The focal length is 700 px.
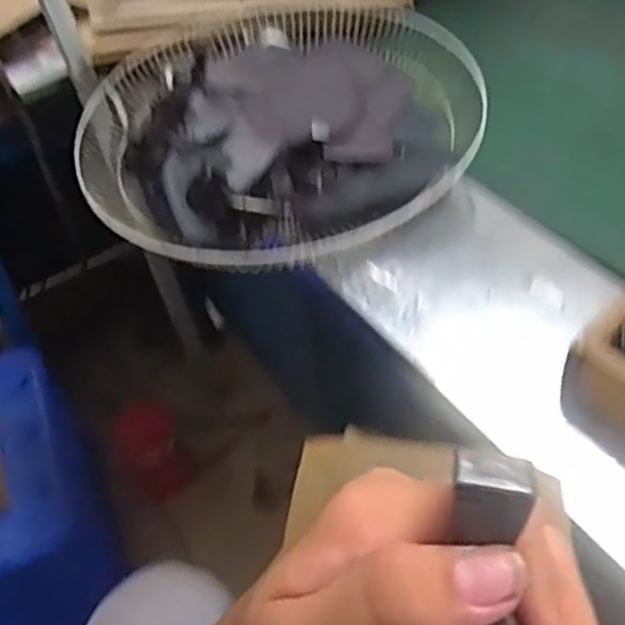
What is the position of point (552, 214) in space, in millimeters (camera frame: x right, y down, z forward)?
(293, -121, 828)

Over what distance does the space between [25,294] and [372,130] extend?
135.3 cm

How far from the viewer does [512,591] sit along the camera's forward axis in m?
0.171

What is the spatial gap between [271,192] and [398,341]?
0.198 metres

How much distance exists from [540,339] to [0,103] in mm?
889

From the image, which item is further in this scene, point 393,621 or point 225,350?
point 225,350

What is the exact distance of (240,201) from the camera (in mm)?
614

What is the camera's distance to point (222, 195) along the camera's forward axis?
2.051 feet

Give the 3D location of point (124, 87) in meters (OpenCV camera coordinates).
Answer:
(-0.229, -0.275, 0.823)

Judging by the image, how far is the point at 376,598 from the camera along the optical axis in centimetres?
16.8

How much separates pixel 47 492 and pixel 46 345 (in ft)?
2.516

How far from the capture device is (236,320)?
161.3 cm

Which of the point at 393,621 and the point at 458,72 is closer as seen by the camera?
the point at 393,621

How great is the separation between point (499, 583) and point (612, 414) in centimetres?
38.7

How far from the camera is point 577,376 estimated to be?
53.0 centimetres

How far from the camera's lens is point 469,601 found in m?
0.170

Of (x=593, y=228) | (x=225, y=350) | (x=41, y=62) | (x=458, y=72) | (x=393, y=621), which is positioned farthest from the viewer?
(x=225, y=350)

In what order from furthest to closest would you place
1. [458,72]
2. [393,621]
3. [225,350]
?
[225,350]
[458,72]
[393,621]

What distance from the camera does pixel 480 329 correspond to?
0.618m

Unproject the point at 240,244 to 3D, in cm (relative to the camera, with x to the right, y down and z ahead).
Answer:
(-6.6, -6.6, 64.3)

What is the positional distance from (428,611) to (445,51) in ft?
2.332

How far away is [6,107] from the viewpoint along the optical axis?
3.494ft
